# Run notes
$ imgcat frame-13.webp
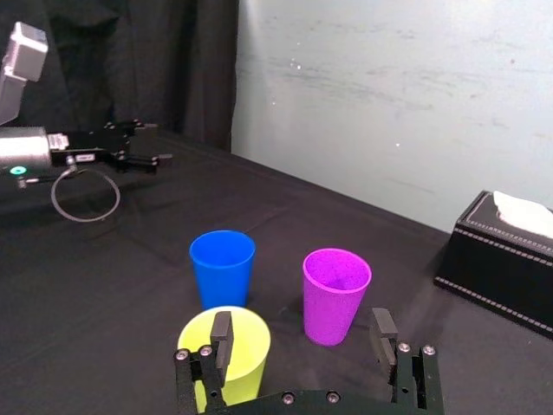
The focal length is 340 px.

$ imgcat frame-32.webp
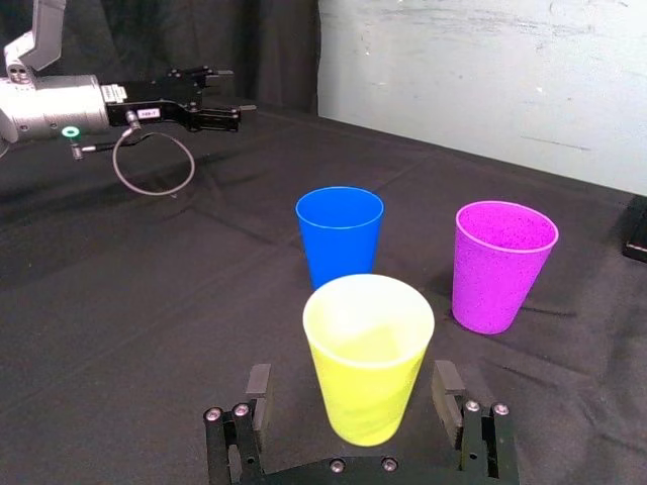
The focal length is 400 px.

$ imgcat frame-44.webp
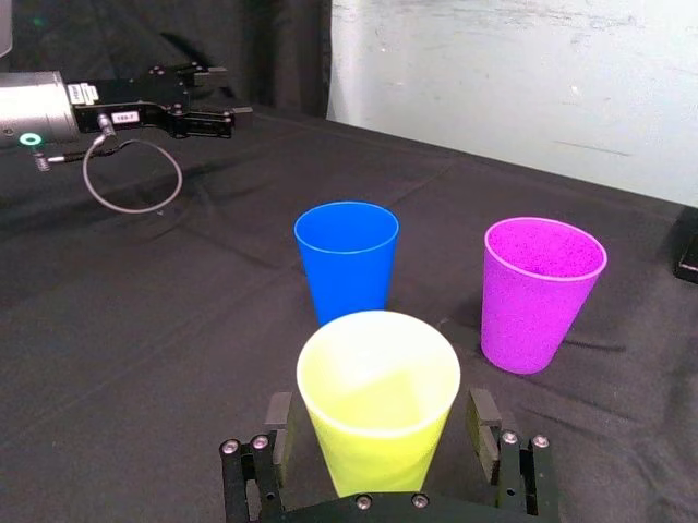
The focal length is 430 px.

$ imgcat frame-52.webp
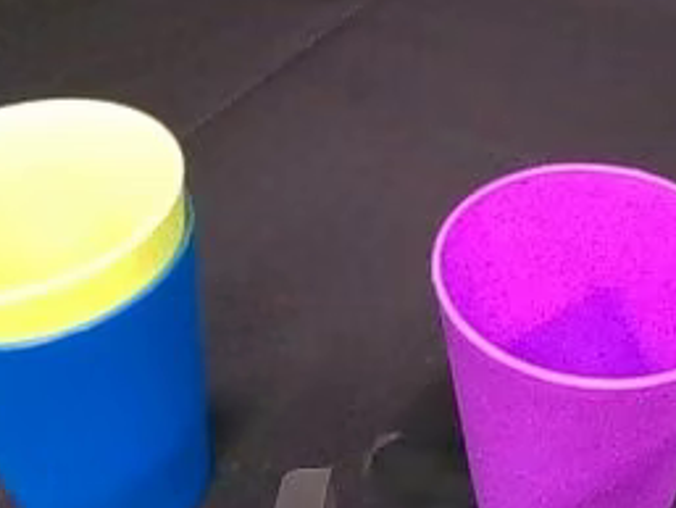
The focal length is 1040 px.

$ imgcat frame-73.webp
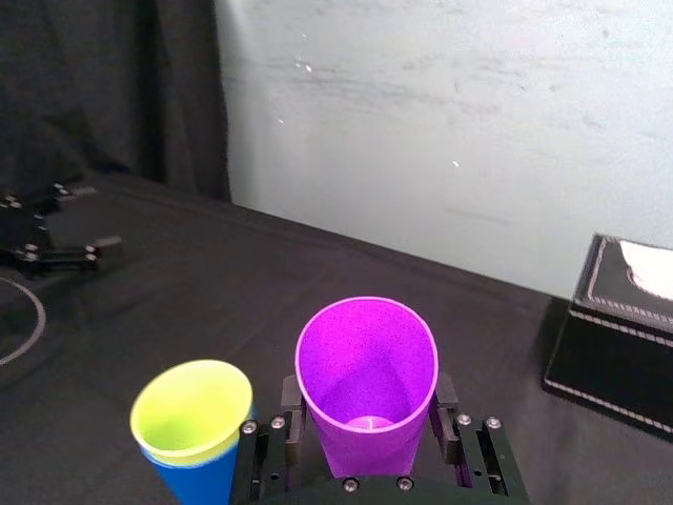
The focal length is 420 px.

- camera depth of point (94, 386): 14.2 inches
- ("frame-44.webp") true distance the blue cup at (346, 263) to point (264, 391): 3.8 inches
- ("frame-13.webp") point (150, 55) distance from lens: 34.9 inches
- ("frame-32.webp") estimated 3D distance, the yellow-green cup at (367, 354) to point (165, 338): 6.2 inches
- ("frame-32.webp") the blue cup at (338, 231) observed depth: 10.4 inches
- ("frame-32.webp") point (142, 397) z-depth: 10.0 inches
